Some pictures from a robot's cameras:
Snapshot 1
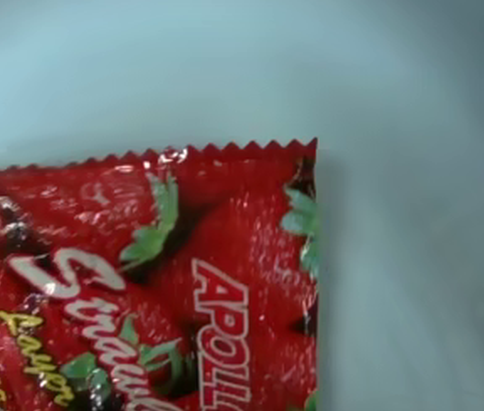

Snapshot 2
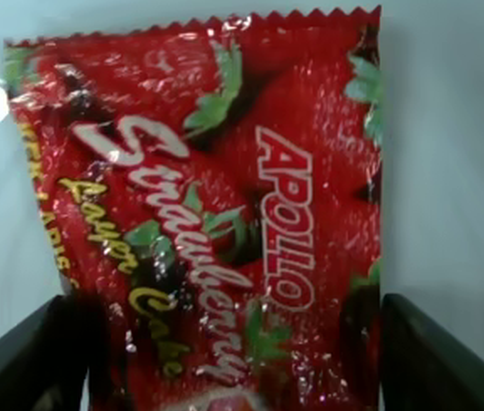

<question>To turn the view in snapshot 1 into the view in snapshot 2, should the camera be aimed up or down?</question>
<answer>down</answer>
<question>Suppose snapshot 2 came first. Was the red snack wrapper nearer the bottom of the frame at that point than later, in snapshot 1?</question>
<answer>no</answer>
